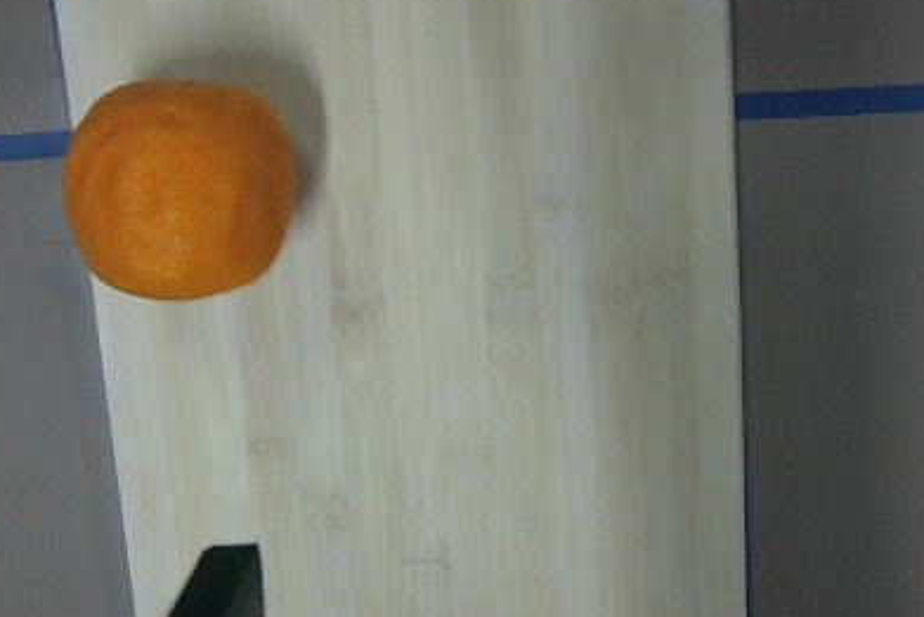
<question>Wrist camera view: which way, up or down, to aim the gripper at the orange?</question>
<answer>Up</answer>
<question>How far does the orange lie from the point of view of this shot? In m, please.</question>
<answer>0.334 m</answer>
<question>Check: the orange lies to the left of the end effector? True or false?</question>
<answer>True</answer>
